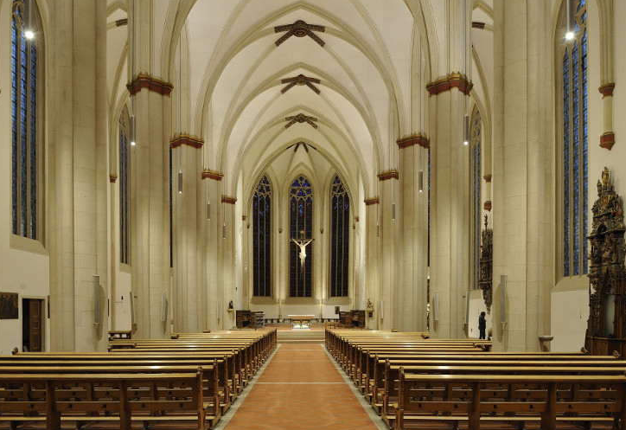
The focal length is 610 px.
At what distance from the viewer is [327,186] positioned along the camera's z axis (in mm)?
46922

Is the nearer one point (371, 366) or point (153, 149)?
point (371, 366)

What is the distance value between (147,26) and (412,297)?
12471 mm

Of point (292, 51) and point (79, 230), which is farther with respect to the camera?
point (292, 51)

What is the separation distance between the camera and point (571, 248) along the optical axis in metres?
18.0

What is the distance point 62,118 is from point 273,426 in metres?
6.90

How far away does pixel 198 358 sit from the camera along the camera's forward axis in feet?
27.5

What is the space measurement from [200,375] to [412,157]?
1715 centimetres

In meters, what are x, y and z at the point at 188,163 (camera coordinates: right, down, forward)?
(-4.62, -1.92, 22.70)

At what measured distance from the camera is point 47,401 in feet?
19.5

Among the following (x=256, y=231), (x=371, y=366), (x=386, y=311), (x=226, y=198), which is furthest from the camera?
(x=256, y=231)

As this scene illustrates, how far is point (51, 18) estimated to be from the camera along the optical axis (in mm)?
11420

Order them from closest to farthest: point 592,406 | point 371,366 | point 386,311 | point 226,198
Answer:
point 592,406, point 371,366, point 386,311, point 226,198

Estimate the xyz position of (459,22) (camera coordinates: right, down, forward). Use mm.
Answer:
(4009, -5275, 16858)

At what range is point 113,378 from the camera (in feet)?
19.5

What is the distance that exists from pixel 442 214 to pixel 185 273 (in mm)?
9911

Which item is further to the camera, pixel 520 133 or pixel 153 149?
pixel 153 149

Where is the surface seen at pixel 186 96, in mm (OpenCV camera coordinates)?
(-4671, -4367, 22627)

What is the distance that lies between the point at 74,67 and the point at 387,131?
1947cm

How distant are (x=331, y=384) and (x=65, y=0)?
8735 mm

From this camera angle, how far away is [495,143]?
11493 mm

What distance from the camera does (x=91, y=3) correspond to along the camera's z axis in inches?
456

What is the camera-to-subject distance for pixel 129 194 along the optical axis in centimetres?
2790
